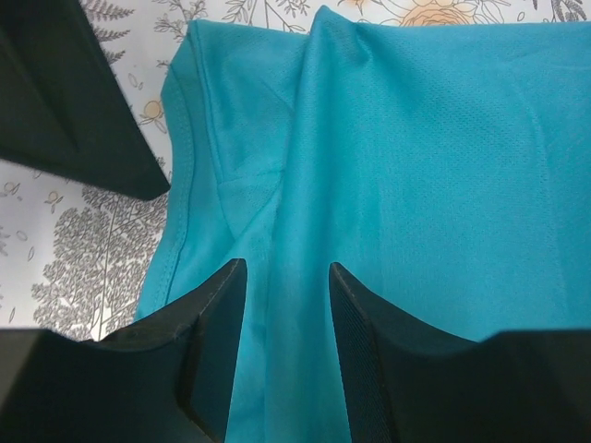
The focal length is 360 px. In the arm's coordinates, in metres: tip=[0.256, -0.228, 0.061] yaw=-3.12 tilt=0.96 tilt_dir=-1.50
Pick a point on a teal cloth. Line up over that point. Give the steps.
Teal cloth: at (417, 157)
Where the gripper would land: (288, 266)
Gap right in the image ≈ 0.062 m
Gap up in the image ≈ 0.053 m
Image right, in the arm's axes = (cos(yaw), sin(yaw)) = (cos(-3.12), sin(-3.12)) = (-1.000, -0.022)
Image up, in the arm's axes = (-sin(yaw), cos(yaw)) = (0.022, -1.000)
Move = gap right × image right + gap up × image up = 0.062 × (-1.000, -0.022) + 0.053 × (0.022, -1.000) = (-0.061, -0.054) m
Goal = tip + move = (0.256, -0.228) + (-0.061, -0.054) = (0.195, -0.282) m
Distance to move = √((-0.061)² + (-0.054)²) = 0.081 m
Lined up before the move (within 0.02 m)? 0.081 ≥ 0.02, so no
